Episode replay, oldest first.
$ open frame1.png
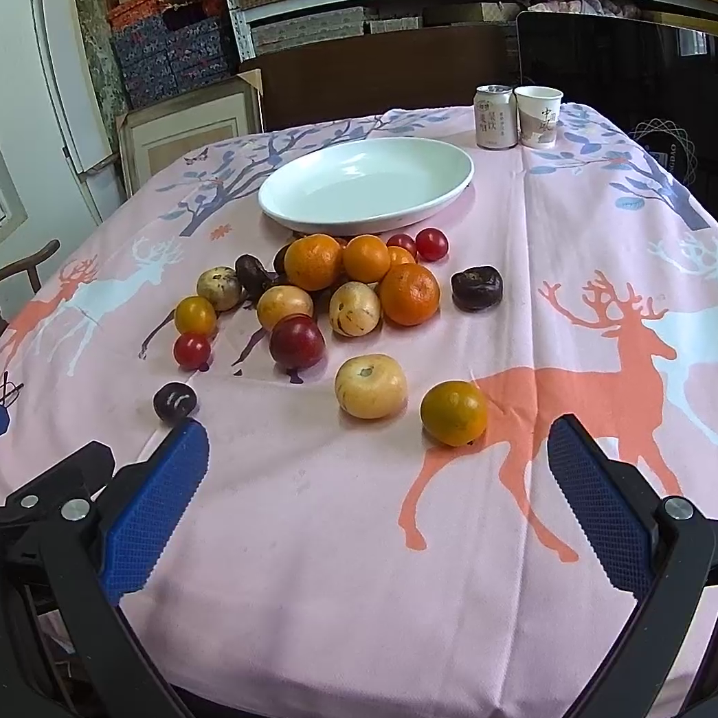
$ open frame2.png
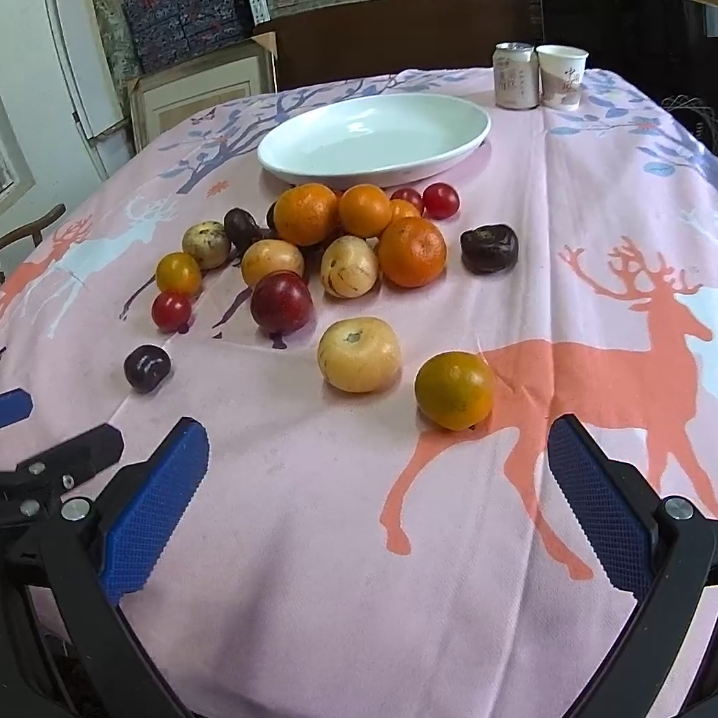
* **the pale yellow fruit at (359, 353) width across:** 4 cm
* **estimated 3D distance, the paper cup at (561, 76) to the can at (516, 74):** 6 cm
